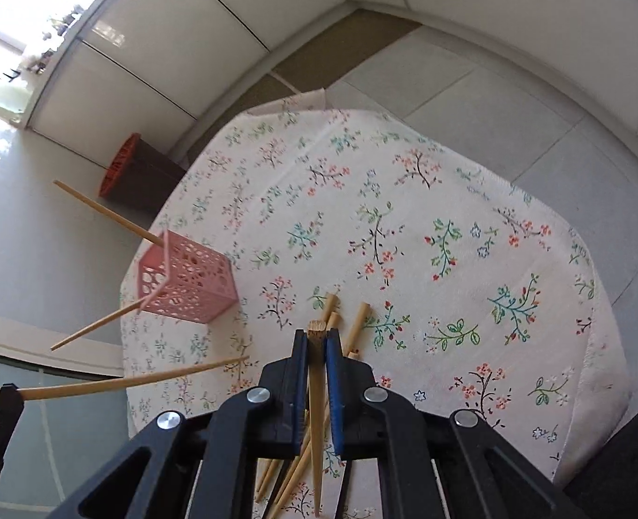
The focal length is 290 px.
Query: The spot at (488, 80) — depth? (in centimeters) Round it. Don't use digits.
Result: Fifty-two centimetres
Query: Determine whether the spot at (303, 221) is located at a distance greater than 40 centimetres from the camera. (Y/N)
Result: N
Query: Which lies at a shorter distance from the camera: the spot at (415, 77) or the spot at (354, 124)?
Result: The spot at (354, 124)
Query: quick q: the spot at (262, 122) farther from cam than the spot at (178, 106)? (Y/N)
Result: N
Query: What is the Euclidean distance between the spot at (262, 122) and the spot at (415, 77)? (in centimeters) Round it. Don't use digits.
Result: Forty-nine centimetres
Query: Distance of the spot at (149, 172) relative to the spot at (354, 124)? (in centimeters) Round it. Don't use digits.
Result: Eighty-two centimetres
